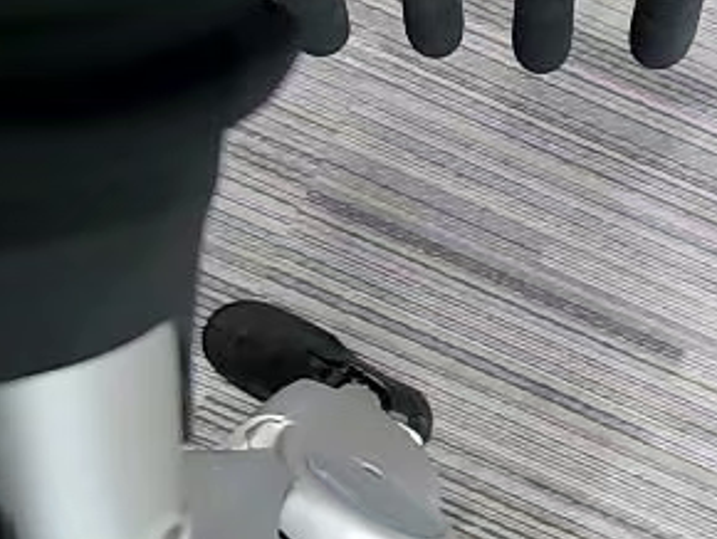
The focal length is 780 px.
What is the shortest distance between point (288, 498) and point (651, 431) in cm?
36.3

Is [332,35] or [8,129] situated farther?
[332,35]

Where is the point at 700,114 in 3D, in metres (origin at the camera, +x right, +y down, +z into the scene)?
(0.265, -0.120, 0.569)

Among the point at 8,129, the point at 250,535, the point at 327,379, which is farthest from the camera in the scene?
the point at 327,379

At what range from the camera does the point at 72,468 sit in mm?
72

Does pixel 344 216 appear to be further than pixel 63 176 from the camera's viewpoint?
Yes

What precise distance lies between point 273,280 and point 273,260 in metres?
0.01

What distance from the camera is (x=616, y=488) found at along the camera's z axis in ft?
1.81

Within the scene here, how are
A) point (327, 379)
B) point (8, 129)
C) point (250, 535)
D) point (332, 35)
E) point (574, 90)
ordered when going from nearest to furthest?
point (8, 129), point (332, 35), point (250, 535), point (327, 379), point (574, 90)

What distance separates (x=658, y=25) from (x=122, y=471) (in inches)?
5.20

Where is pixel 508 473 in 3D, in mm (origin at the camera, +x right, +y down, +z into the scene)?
(108, 147, 561)

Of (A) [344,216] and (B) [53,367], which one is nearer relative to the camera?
(B) [53,367]

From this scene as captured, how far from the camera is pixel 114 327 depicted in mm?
70

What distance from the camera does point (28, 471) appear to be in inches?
2.75

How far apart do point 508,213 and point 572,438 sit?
0.567ft

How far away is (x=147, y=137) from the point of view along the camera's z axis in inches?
2.48

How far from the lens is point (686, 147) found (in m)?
0.57

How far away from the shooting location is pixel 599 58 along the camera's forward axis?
0.58 m

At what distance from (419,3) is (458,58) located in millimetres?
437

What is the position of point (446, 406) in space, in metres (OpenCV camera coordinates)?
(0.065, 0.100, 0.570)

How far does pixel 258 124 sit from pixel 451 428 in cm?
27.0

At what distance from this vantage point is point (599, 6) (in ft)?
1.92

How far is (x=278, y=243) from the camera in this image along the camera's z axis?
0.60 m
